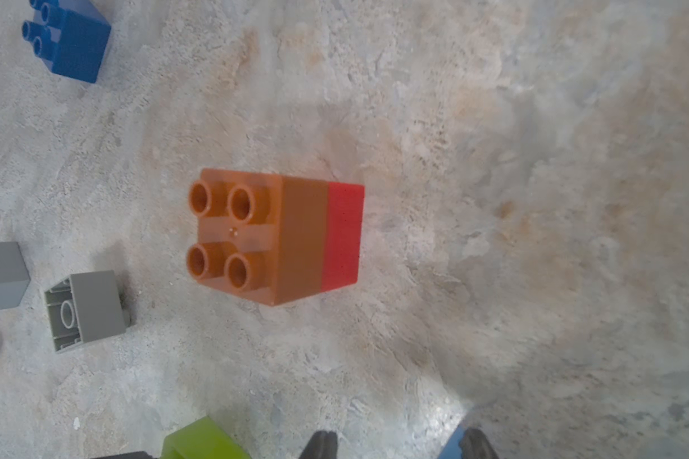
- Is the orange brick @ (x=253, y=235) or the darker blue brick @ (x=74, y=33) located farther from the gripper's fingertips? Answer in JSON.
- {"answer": "darker blue brick"}
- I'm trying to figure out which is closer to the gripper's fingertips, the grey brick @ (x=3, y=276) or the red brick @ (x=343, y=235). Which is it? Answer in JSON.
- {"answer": "red brick"}
